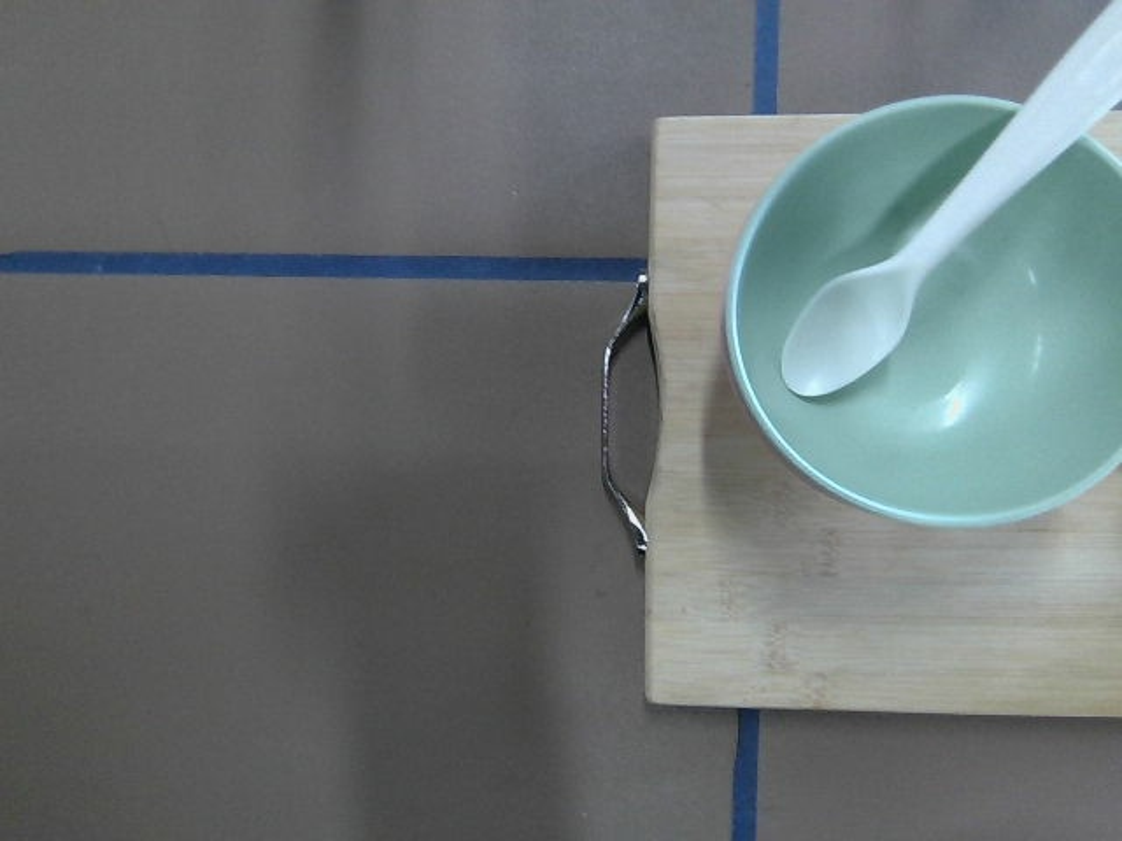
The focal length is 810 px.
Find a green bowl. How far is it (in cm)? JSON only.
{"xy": [987, 421], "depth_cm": 29.3}
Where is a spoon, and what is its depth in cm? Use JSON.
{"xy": [851, 325], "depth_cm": 29.2}
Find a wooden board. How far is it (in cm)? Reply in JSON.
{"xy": [793, 600], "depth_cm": 32.5}
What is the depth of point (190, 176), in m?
0.359
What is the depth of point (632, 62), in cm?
34.8
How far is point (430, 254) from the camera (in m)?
0.352
